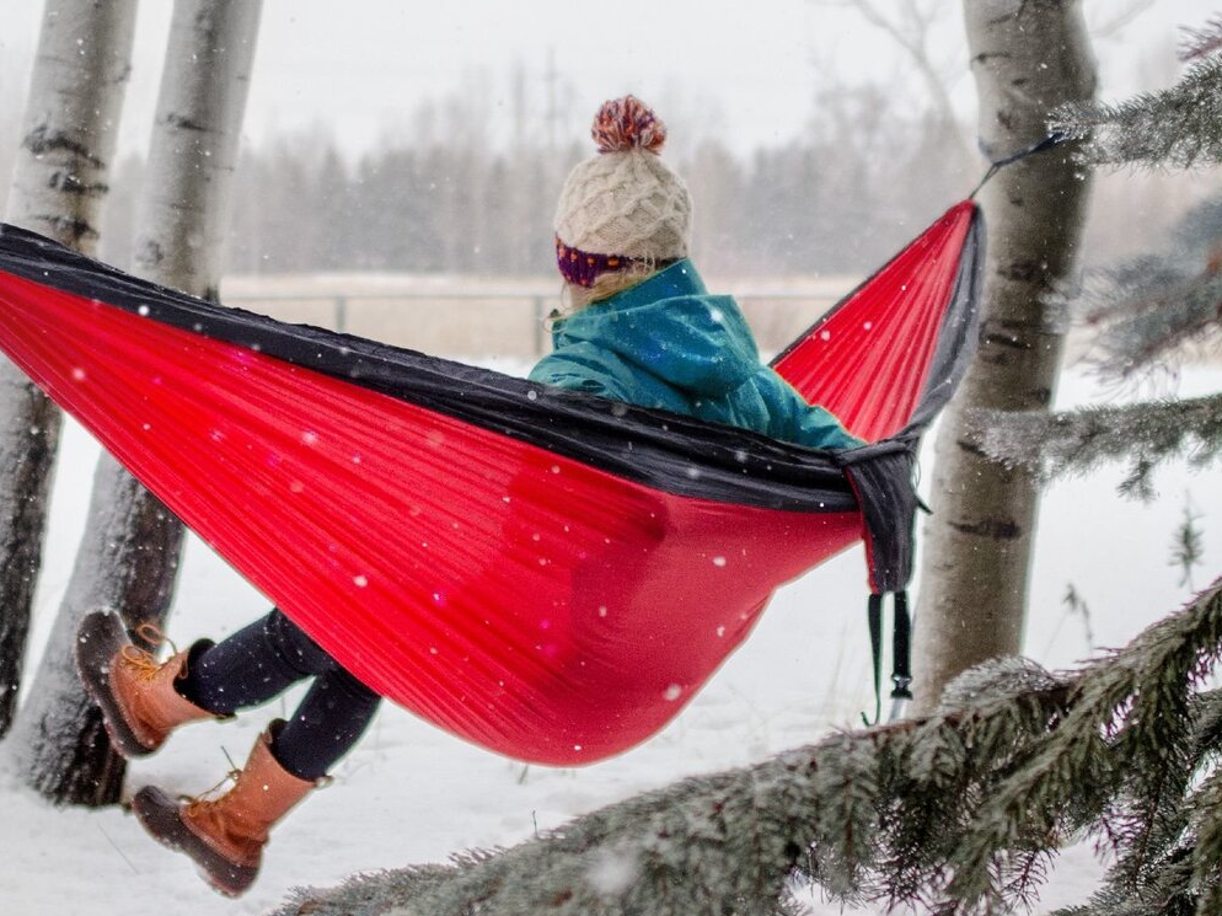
**Question:** need width of the person in hammock at [595, 353]
a. 0.48 metres
b. 0.24 metres
**Answer:** a

**Question:** Distance from the brown leather boot at [228, 819] to the birch bark trunk at [1016, 298]?
a. 0.61 metres
b. 1.03 metres
c. 1.75 metres
d. 2.96 metres
**Answer:** c

**Question:** Give the true size of the knit beanie hat at [621, 199] along its longest axis.
a. 0.46 metres
b. 0.17 metres
c. 0.28 metres
d. 0.10 metres
**Answer:** c

**Question:** Hey, how wide's the knit beanie hat at [621, 199]?
a. 0.42 metres
b. 0.09 metres
c. 0.20 metres
d. 0.91 metres
**Answer:** c

